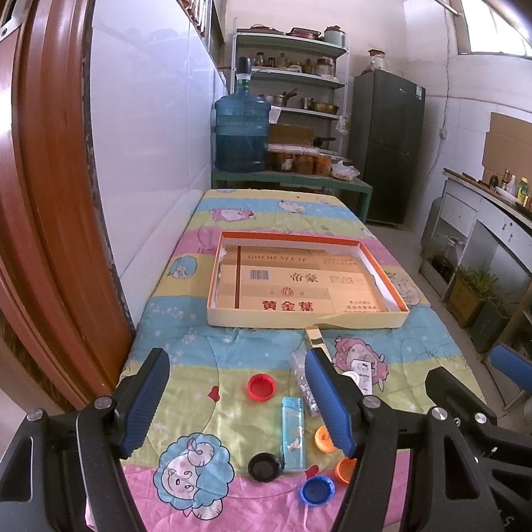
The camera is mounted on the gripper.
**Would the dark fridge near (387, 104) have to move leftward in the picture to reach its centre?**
yes

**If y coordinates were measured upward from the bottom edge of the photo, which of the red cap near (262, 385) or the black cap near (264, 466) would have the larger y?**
the red cap

